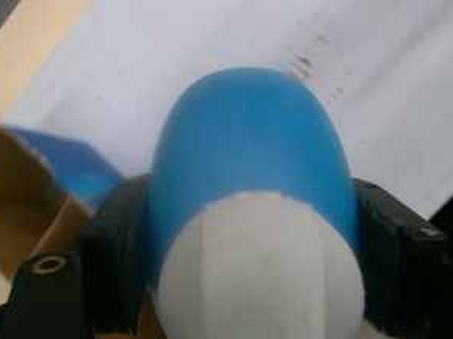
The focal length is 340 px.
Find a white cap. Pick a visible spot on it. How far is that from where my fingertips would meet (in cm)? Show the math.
Where the fingertips would meet: pixel (240, 211), depth ≈ 11.4 cm
White cap: pixel (260, 305), depth ≈ 5.9 cm
Forward = object depth - fingertip depth = 5.9 - 11.4 = -5.5 cm
Right of the fingertips ≈ -0.1 cm
Down from the fingertips ≈ 1.3 cm
Distance = sqrt(forward^2 + right^2 + down^2) = sqrt((-5.5)^2 + (-0.1)^2 + 1.3^2) = 5.7 cm
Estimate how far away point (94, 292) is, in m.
0.07
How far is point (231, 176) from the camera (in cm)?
7.5
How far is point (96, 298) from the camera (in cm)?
7.4
